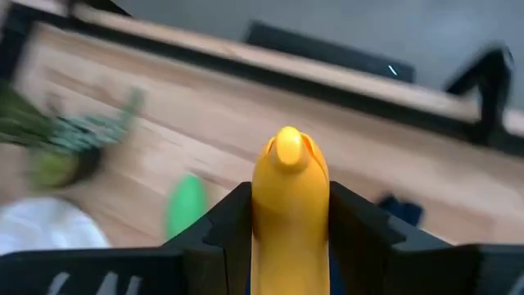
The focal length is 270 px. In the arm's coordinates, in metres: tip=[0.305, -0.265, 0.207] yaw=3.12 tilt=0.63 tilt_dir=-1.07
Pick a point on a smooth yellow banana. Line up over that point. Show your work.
Smooth yellow banana: at (288, 206)
Spot straight below the gripper: (292, 193)
Offset right in the image ≈ 0.004 m
Offset up in the image ≈ -0.004 m
Image right, in the arm's axes = (cos(yaw), sin(yaw)) = (cos(3.12), sin(3.12)) = (-1.000, 0.022)
Image up, in the arm's axes = (-sin(yaw), cos(yaw)) = (-0.022, -1.000)
Move = offset right * image right + offset up * image up = 0.004 * (-1.000, 0.022) + (-0.004) * (-0.022, -1.000) = (-0.004, 0.004) m
New position = tip + move = (0.305, -0.265) + (-0.004, 0.004) = (0.301, -0.261) m
Length of the move = sqrt((-0.004)^2 + 0.004^2) = 0.006 m
Lined up to begin with (within 0.02 m)? 0.006 < 0.02, so yes
